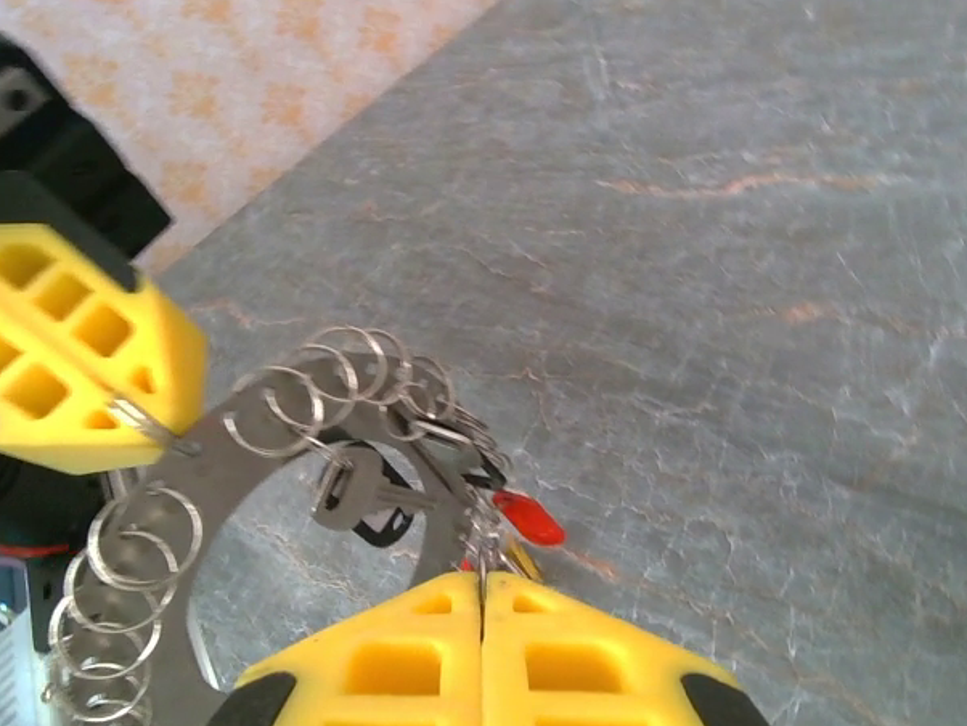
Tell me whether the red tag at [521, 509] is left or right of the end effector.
Right, that's it.

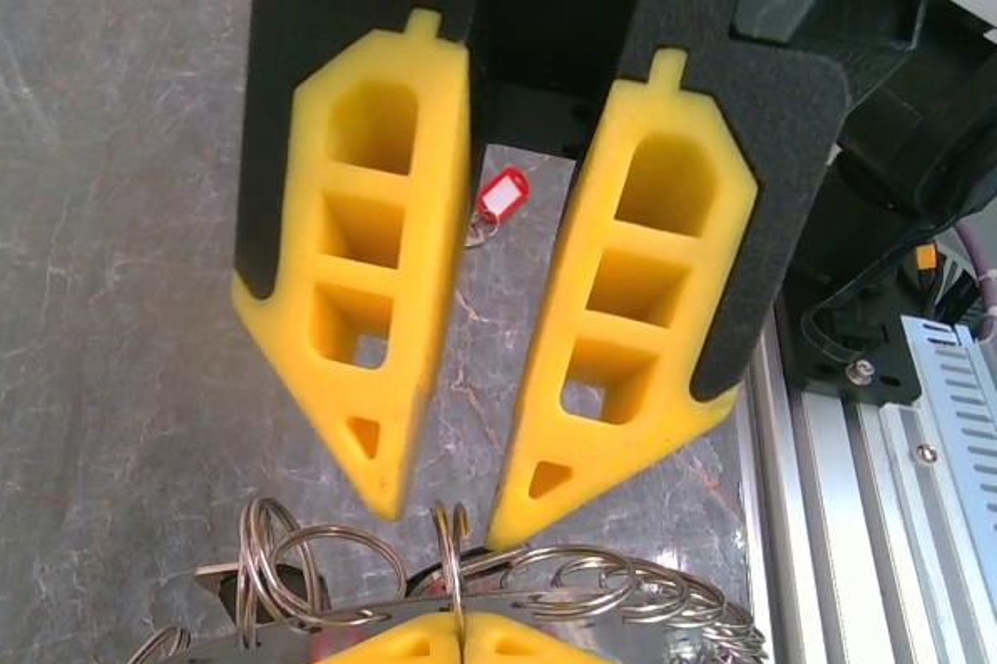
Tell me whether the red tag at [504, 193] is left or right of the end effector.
Right, that's it.

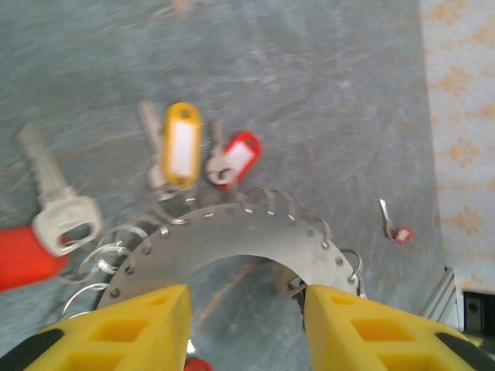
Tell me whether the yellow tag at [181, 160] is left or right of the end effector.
Left, that's it.

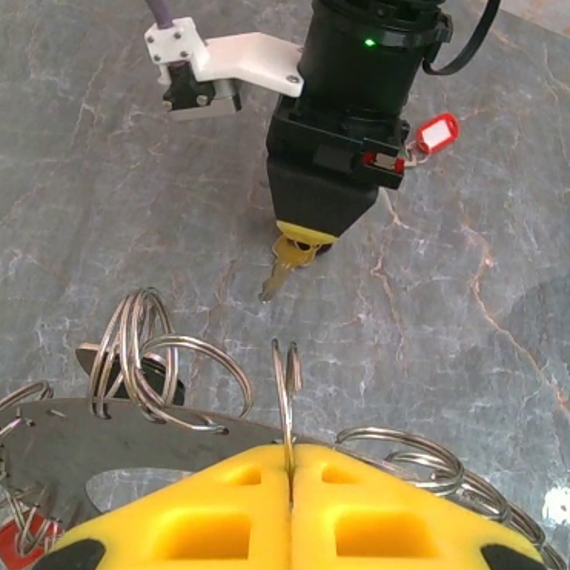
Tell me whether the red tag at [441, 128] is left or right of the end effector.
Right, that's it.

